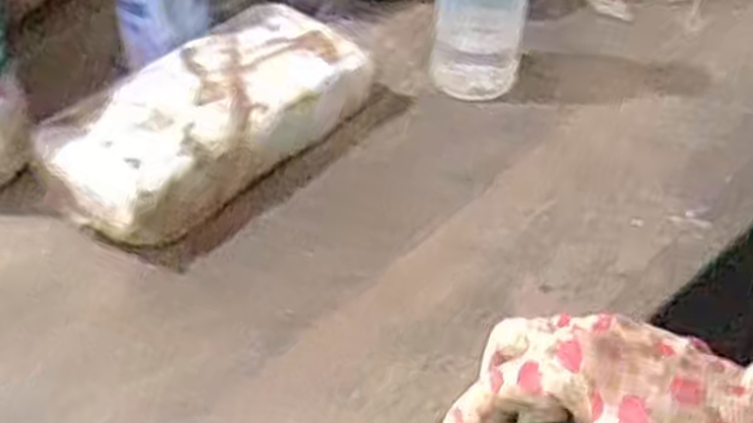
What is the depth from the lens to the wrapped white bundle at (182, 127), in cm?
68.7
